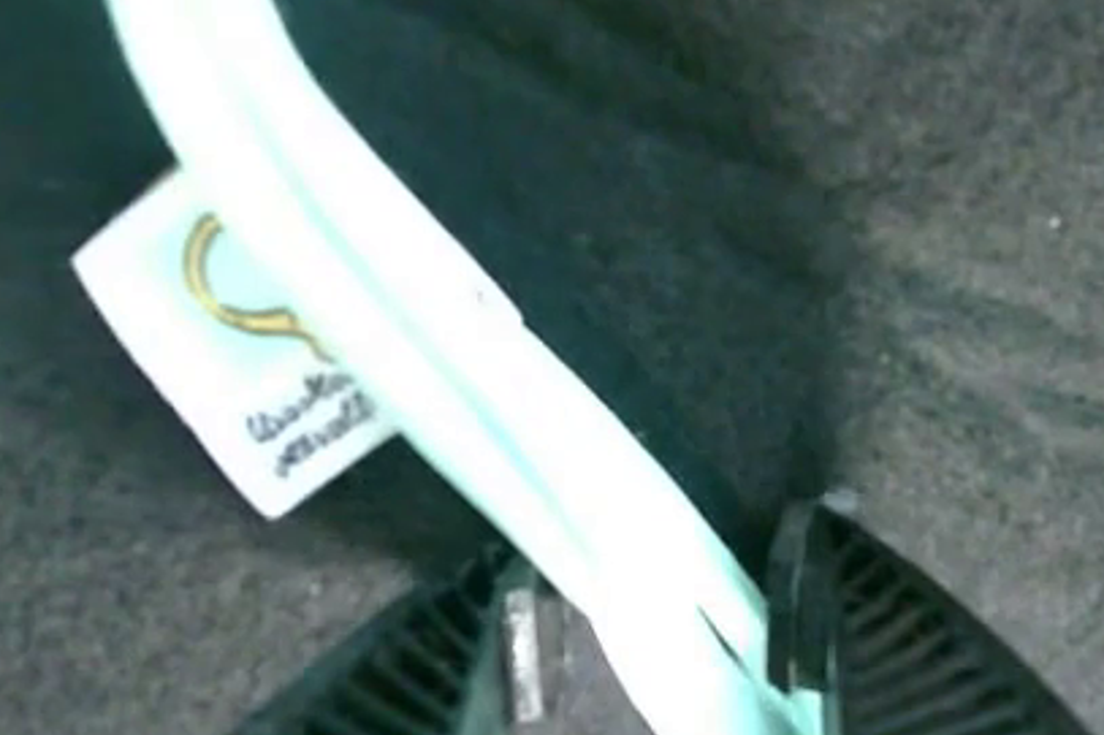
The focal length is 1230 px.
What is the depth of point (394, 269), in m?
0.111
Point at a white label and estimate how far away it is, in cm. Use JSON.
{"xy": [261, 351], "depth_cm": 12.0}
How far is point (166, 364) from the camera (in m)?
0.118
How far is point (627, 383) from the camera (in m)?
0.136
